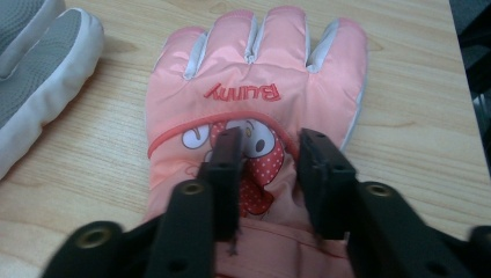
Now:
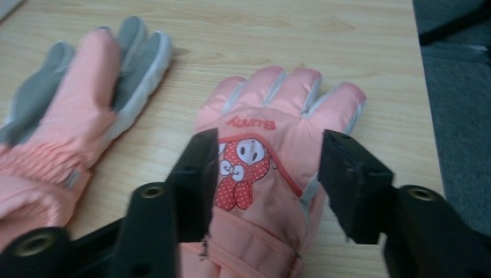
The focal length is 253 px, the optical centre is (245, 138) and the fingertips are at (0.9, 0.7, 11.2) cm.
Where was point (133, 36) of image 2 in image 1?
[31, 11]
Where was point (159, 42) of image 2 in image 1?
[78, 25]
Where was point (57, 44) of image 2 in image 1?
out of view
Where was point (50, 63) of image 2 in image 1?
out of view
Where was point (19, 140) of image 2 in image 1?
out of view
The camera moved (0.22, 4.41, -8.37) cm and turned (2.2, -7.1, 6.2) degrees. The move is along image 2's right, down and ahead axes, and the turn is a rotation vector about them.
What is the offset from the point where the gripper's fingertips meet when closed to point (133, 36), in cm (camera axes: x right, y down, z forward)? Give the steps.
Match in image 1: (31, 11)
Lens distortion: small
Corrected for the turn = (31, 11) rotated by (-2.2, 7.1, -6.2) degrees = (72, 53)
Shift in x = 72 − 133 = -61 px
Pixels from centre = 72 − 245 = -173 px
Depth = (focal length × move right − pixels from centre × move ahead) ÷ shift = (253 × 0.22 − (-173) × (-8.37)) ÷ (-61) = (55.66 − 1448.01) ÷ (-61) = -1392.35 ÷ (-61) = 22.8 cm
Right of the camera = (x − centre x) × depth ÷ focal length = (133 − 245) × 22.8 ÷ 253 = -10.1 cm
Down from the camera = (y − centre y) × depth ÷ focal length = (36 − 138) × 22.8 ÷ 253 = -9.2 cm
Offset = (right, down, depth) − fingertips = (-10.1, -9.2, 22.8) − (0.9, 0.7, 11.2) = (-11.0, -9.9, 11.6) cm
If I closed now, would that point be between the fingertips? no
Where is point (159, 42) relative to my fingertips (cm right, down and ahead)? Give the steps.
Match in image 1: (78, 25)
Lens distortion: small
Corrected for the turn = (78, 25) rotated by (-2.2, 7.1, -6.2) degrees = (112, 59)
Shift in x = 112 − 159 = -47 px
Pixels from centre = 112 − 245 = -133 px
Depth = (focal length × move right − pixels from centre × move ahead) ÷ shift = (253 × 0.22 − (-133) × (-8.37)) ÷ (-47) = (55.66 − 1113.21) ÷ (-47) = -1057.55 ÷ (-47) = 22.5 cm
Right of the camera = (x − centre x) × depth ÷ focal length = (159 − 245) × 22.5 ÷ 253 = -7.6 cm
Down from the camera = (y − centre y) × depth ÷ focal length = (42 − 138) × 22.5 ÷ 253 = -8.5 cm
Offset = (right, down, depth) − fingertips = (-7.6, -8.5, 22.5) − (0.9, 0.7, 11.2) = (-8.5, -9.2, 11.3) cm
If I closed now, would that point be between the fingertips? no
